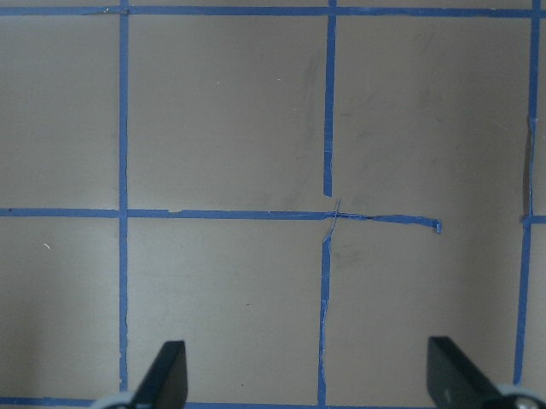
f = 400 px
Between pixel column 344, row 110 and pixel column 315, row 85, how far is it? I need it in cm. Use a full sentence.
The vector from pixel column 315, row 85 to pixel column 344, row 110 has a length of 4.5 cm.

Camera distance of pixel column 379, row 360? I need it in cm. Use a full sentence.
In camera coordinates, pixel column 379, row 360 has a depth of 48.2 cm.

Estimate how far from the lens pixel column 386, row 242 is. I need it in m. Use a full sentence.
Pixel column 386, row 242 lies at roughly 0.473 m from the camera.

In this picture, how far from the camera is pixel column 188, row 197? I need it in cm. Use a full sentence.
The estimated depth of pixel column 188, row 197 from the camera is 47.4 cm.

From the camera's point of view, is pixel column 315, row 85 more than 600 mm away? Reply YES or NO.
NO

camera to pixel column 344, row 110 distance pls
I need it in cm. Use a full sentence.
The distance from the camera to pixel column 344, row 110 is 46.5 cm.

